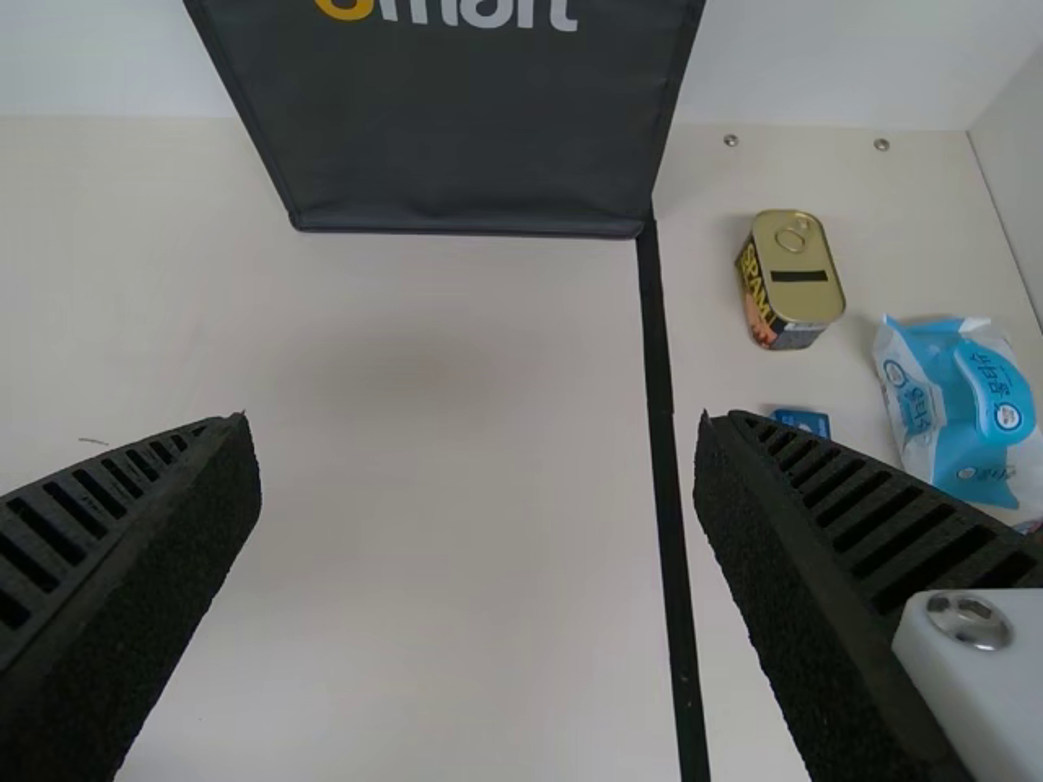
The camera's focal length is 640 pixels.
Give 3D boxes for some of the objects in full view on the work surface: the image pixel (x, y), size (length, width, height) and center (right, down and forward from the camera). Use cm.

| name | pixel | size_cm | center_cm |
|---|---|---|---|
| spam can | [791, 287] | [10.3, 6.2, 4.4] | [20.1, -8.2, 49.3] |

